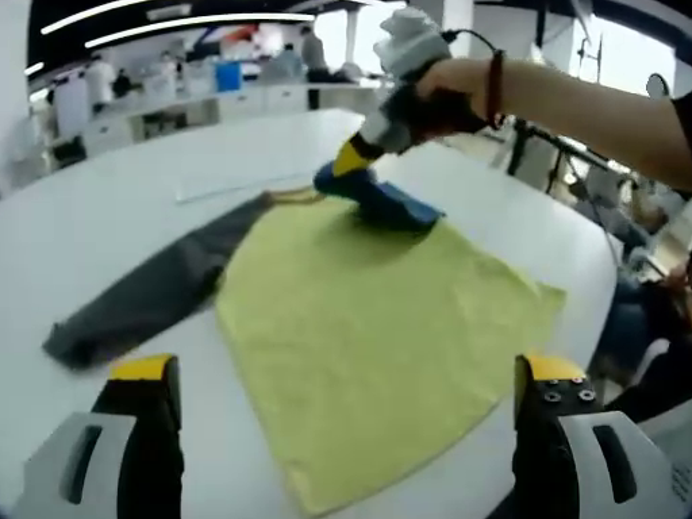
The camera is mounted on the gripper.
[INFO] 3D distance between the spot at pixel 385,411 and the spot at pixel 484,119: 26.4 cm
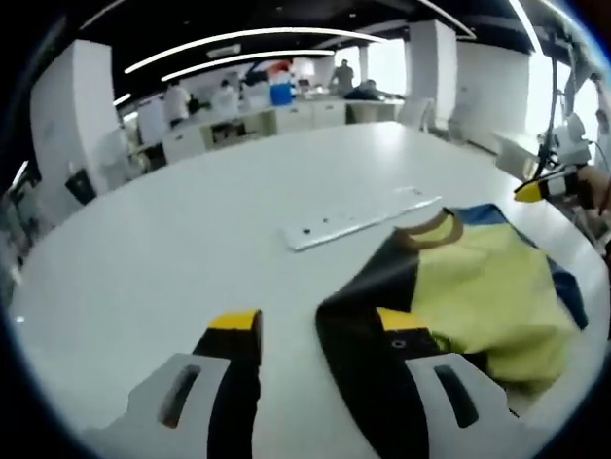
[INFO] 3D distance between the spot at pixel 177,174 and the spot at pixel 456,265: 71.2 cm
